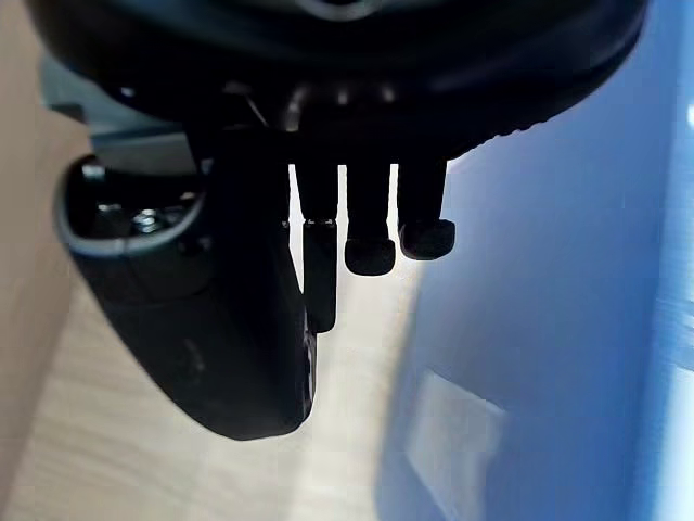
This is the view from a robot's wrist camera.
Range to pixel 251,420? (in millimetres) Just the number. 73
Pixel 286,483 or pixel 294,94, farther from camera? pixel 286,483
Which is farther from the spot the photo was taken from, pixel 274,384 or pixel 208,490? pixel 208,490
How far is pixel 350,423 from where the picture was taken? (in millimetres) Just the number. 253
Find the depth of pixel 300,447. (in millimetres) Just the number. 252
